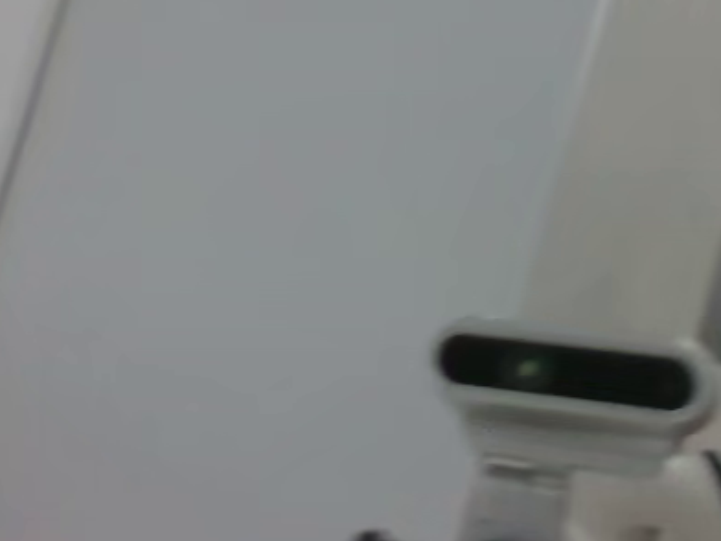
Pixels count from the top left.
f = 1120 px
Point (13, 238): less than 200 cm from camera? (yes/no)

yes

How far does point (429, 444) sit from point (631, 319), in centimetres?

121.6 cm

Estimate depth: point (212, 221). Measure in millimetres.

814 mm

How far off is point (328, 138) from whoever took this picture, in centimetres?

81.1 cm

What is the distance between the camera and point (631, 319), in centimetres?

194.1 cm

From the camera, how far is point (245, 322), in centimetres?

80.9 cm

